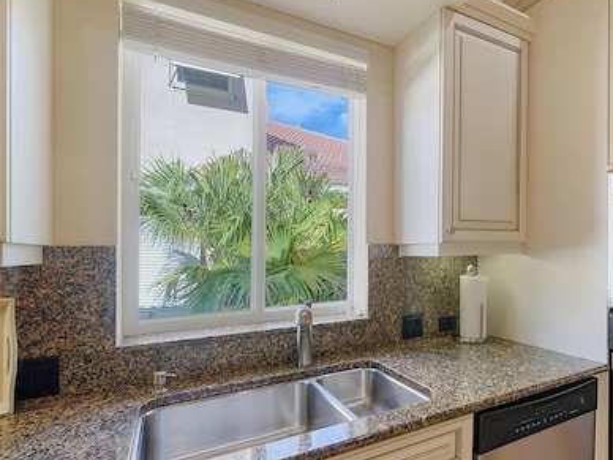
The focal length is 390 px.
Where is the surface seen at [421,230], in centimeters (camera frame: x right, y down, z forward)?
(48, 0, 155)

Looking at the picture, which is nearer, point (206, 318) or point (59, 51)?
point (59, 51)

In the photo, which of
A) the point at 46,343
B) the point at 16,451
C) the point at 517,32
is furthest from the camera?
the point at 517,32

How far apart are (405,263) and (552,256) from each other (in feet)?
2.08

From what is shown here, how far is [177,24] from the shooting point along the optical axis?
1.50 metres

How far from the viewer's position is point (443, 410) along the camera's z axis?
39.7 inches

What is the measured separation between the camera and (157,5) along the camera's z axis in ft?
4.83

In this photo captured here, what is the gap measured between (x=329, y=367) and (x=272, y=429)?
0.90 feet

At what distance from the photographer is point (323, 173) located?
5.89 feet

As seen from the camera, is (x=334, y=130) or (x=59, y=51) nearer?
(x=59, y=51)

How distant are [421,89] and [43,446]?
1613 millimetres

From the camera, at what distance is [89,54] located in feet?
4.54

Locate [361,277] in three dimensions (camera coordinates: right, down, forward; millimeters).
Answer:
(263, 214, 1744)

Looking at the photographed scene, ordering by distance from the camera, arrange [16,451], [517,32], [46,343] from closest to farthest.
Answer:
[16,451] → [46,343] → [517,32]

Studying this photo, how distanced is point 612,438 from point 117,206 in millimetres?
1928

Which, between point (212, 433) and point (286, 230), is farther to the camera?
point (286, 230)

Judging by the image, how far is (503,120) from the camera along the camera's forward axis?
1528 millimetres

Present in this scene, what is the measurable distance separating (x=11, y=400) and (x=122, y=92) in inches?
38.9

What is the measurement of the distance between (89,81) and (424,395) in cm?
145

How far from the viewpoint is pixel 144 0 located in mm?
1444

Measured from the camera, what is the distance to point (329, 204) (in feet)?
5.91

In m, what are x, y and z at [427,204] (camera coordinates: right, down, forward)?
(0.50, -0.10, 1.50)

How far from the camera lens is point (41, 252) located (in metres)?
1.30
